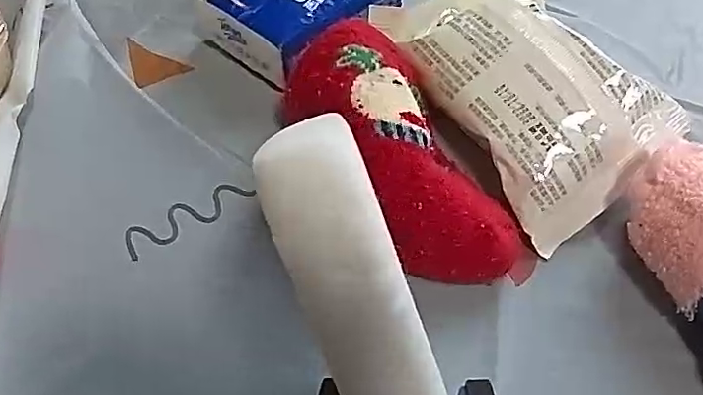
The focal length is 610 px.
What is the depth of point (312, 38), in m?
0.223
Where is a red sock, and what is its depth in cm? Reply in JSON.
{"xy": [447, 225], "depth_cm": 18.4}
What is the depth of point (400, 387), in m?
0.104
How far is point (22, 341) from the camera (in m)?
0.163
